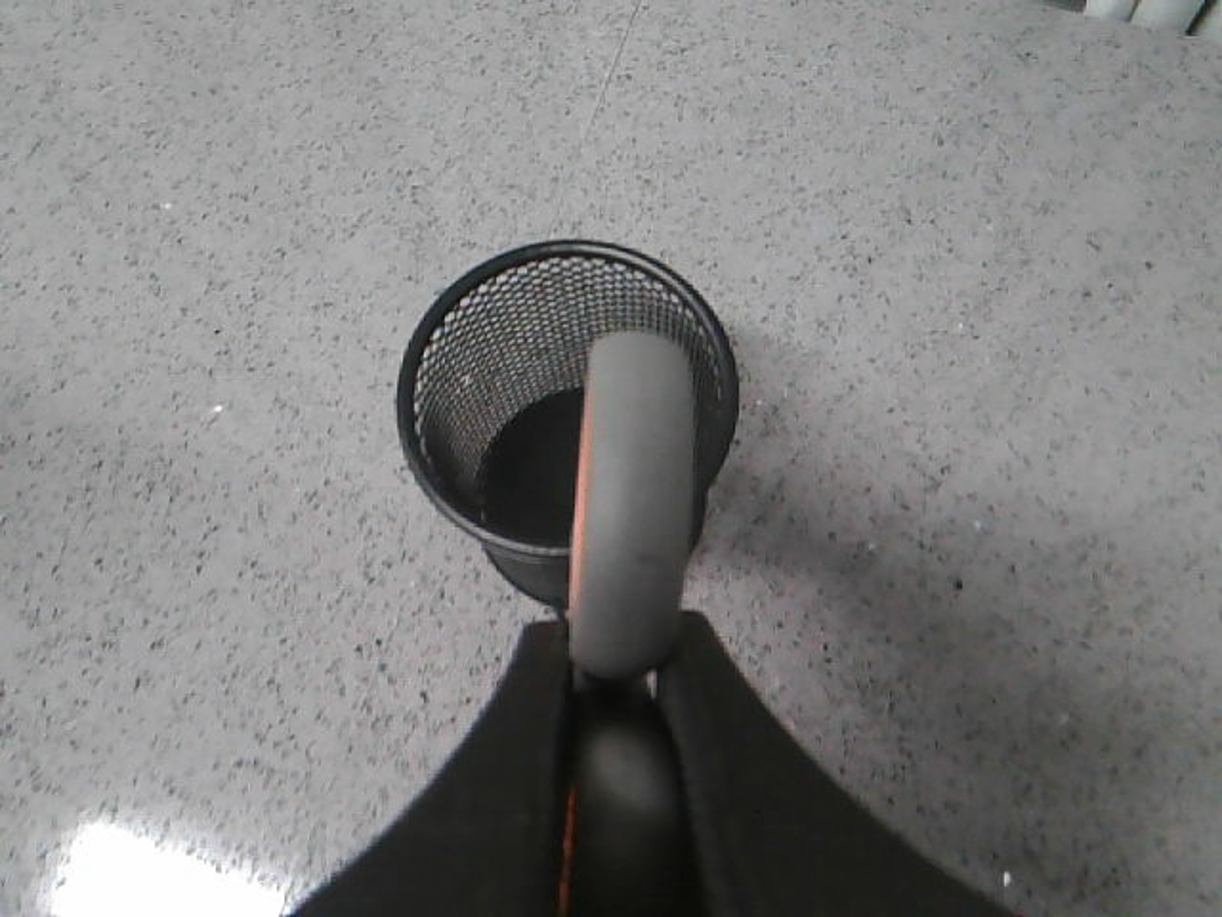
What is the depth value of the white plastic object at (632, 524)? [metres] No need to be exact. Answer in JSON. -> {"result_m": 0.09}
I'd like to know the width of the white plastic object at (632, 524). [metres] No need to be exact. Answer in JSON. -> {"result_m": 0.01}
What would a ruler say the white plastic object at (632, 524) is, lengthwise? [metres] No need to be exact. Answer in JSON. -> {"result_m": 0.04}
